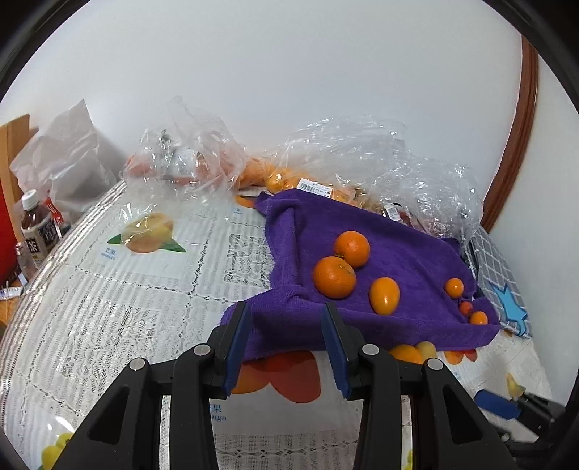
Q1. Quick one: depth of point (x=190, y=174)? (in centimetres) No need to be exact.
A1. ~26 centimeters

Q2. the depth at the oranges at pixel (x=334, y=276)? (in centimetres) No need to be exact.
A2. ~19 centimeters

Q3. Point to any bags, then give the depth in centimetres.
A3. (x=365, y=152), 39 centimeters

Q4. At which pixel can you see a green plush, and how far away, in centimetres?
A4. I'd need a view that shows the green plush, and this one doesn't.

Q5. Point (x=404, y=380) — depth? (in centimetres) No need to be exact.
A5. ~6 centimeters

